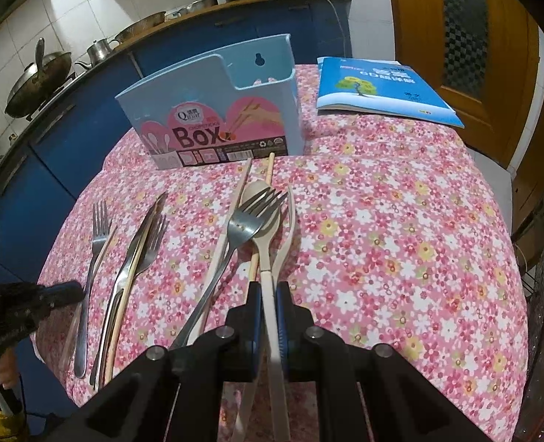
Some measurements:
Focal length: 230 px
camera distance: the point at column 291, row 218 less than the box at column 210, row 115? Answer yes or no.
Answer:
yes
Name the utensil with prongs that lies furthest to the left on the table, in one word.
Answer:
Fork
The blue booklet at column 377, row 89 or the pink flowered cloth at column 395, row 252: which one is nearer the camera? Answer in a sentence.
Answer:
Checking the blue booklet at column 377, row 89 against the pink flowered cloth at column 395, row 252, the one with less depth is the pink flowered cloth.
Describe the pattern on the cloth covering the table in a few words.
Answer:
Small pink flowers
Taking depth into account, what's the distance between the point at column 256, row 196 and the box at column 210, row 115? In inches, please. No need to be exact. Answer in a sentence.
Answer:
The vector from the point at column 256, row 196 to the box at column 210, row 115 has a length of 4 in.
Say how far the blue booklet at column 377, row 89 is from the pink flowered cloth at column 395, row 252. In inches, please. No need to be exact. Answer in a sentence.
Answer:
The estimated distance from the pink flowered cloth at column 395, row 252 to the blue booklet at column 377, row 89 is 10 in.
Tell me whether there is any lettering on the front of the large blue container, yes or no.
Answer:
Yes, there is lettering
